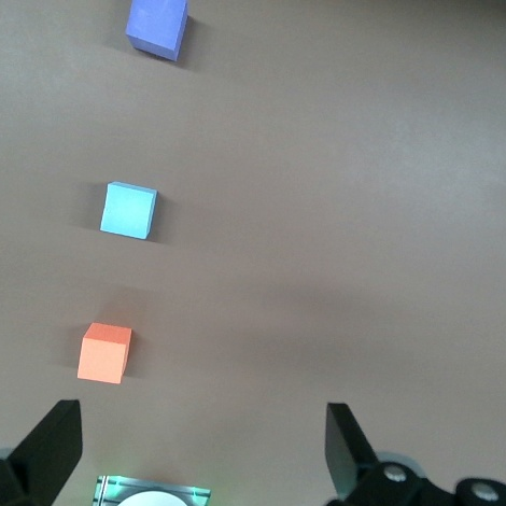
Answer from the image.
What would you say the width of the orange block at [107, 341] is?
6.3 cm
